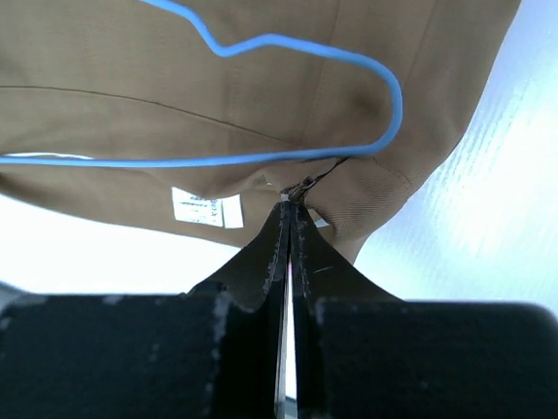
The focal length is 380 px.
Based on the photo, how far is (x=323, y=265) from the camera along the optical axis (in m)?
0.094

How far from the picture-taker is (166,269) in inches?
11.17

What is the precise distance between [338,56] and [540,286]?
6.81 inches

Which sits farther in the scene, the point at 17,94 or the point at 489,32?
the point at 17,94

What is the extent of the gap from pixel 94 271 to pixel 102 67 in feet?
0.516

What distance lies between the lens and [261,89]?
0.217m

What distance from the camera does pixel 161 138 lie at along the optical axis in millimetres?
244

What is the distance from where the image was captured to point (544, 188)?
0.201 metres

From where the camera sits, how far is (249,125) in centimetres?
22.7

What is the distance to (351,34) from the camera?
19.3cm

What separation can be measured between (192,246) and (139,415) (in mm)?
243

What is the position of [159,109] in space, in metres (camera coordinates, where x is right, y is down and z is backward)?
(-0.072, -0.061, -0.236)

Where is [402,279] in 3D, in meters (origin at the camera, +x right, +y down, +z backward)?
(0.077, 0.043, -0.238)

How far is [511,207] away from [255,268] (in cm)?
17.8

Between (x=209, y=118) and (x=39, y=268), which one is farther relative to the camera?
(x=39, y=268)

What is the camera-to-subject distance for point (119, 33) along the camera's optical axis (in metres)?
0.219
